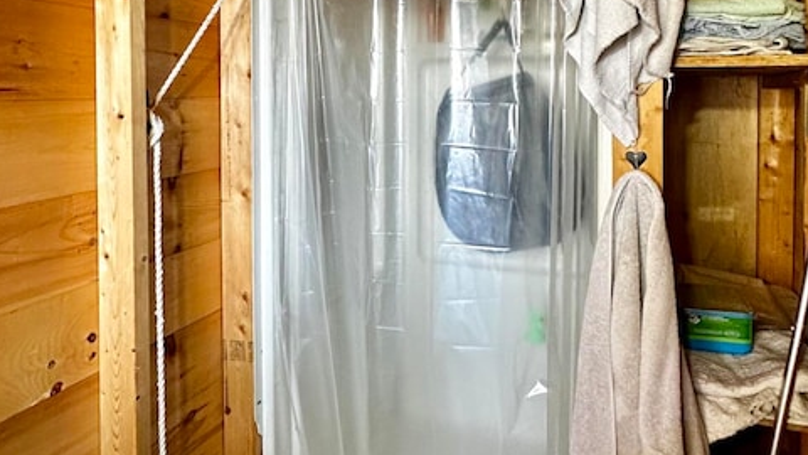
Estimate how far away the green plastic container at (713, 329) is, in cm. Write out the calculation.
Endpoints: (682, 329), (754, 335)
True size: about 14.7 cm
Size in pixels = sqrt((754 - 682)^2 + (335 - 329)^2) = 72 px
Focal length: about 600 px
Distance from the camera = focal length * true size / size in pixels = 600 * 14.7 / 72 = 122.5 cm
